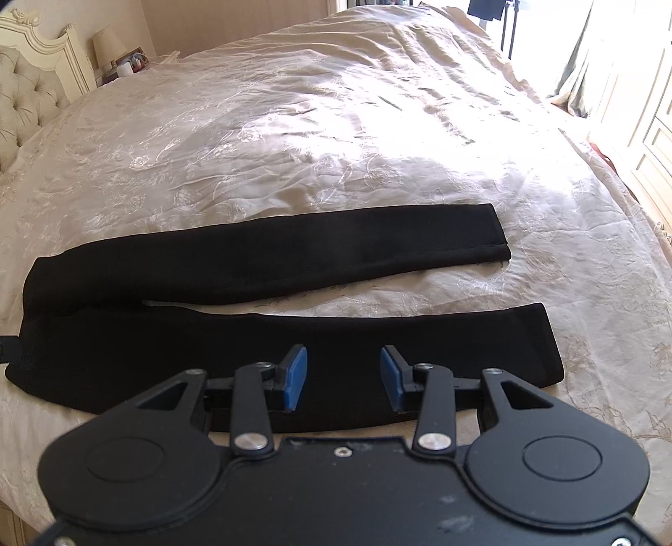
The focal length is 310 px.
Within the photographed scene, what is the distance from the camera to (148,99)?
0.816 metres

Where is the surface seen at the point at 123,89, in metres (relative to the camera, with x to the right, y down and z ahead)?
(-0.925, -0.782, 0.886)

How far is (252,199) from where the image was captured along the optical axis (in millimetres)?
456

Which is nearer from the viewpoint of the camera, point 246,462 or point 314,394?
point 246,462

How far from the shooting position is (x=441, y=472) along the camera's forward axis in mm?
48

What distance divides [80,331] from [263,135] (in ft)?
1.567

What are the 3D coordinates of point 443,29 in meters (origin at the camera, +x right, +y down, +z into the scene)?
(0.349, -0.877, 0.815)

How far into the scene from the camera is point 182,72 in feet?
3.046

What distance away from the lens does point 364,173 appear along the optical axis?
1.543 feet

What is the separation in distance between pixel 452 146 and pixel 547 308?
0.336 m

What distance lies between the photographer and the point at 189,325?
34.1 centimetres

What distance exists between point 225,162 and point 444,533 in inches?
23.28

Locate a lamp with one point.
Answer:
(108,44)

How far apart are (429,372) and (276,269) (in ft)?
1.032

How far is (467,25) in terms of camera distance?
2.908 feet

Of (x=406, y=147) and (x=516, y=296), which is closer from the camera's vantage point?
(x=516, y=296)

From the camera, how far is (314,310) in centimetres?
34.9

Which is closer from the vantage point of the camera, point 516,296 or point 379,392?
point 379,392
